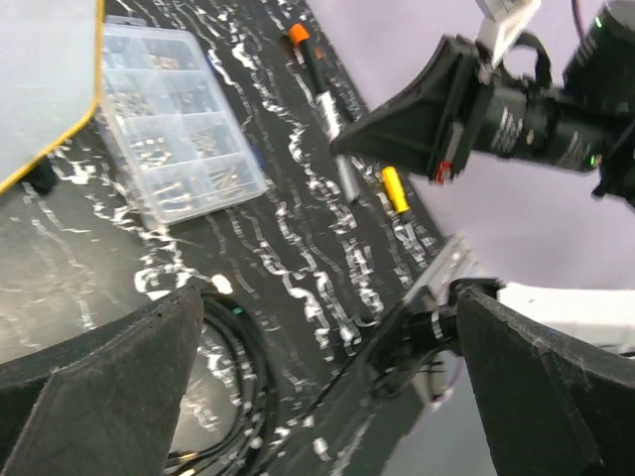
Q1. Determine whether the point at 500,327 is positioned farther from the camera than the point at 447,129. Return JSON.
A1. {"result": false}

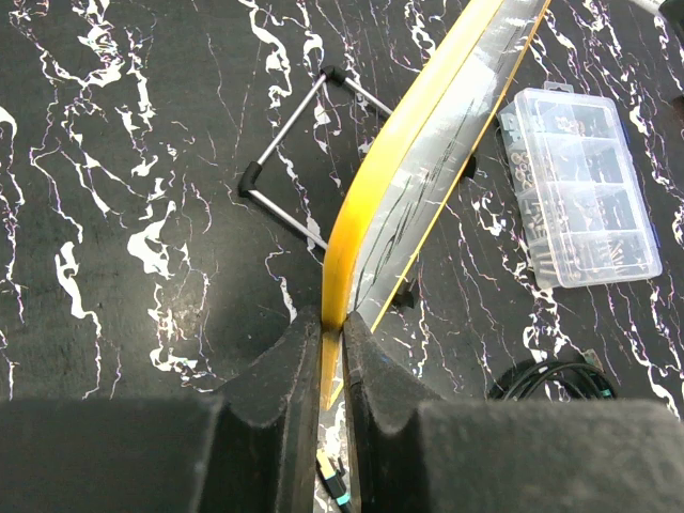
Q2. Determine whether the point at 413,103 is positioned farther from the camera than the point at 123,295. Return JSON.
A2. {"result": false}

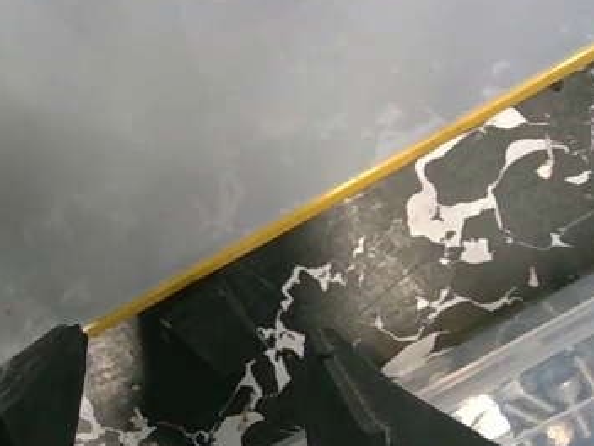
Q3. Determine whether the point at 367,372 is positioned farther from the camera than the point at 441,16. Return JSON.
A3. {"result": false}

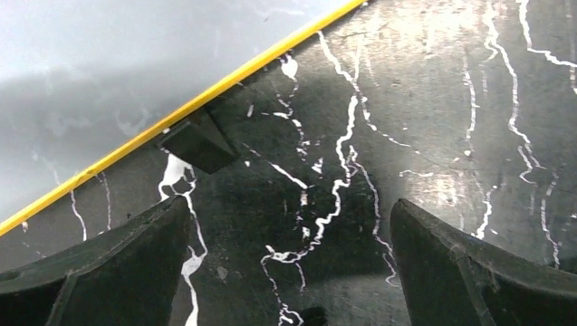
Q4. Determine whether the point at 112,249 is positioned farther from the camera than the point at 31,207. Return JSON.
A4. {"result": false}

